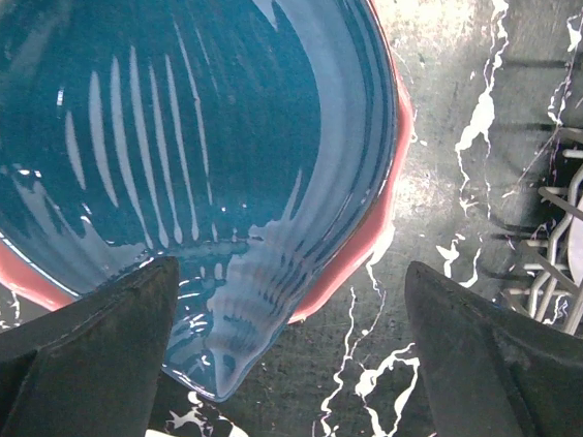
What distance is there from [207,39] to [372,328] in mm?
173

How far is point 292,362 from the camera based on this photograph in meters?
0.259

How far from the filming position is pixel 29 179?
0.170 meters

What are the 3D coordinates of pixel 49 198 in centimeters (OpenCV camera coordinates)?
(-9.4, -0.8, 17.4)

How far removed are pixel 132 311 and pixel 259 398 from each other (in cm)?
18.4

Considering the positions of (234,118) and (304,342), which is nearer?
(234,118)

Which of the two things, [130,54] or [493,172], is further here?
[493,172]

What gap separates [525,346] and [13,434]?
0.264 feet

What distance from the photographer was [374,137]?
6.48 inches

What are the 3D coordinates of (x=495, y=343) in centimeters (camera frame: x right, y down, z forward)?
(3.7, 2.3, 8.1)

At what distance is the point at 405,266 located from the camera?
0.237 meters

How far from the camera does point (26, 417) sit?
2.59 inches

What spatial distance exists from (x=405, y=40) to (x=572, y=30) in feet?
0.247

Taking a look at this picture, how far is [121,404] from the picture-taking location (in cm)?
10.1

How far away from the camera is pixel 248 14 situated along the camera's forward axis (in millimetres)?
157

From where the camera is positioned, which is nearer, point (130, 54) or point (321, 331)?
point (130, 54)

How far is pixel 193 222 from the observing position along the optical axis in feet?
0.616

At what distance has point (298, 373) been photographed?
0.862 feet

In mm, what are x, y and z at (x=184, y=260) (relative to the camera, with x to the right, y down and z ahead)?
(-45, 18, 190)

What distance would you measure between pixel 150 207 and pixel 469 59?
153 millimetres

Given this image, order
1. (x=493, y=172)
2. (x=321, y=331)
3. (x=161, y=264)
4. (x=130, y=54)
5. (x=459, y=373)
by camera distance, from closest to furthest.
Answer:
(x=459, y=373)
(x=161, y=264)
(x=130, y=54)
(x=493, y=172)
(x=321, y=331)

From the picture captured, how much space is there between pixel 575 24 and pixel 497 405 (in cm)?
18.6

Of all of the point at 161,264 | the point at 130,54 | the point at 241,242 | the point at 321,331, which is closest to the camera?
the point at 161,264
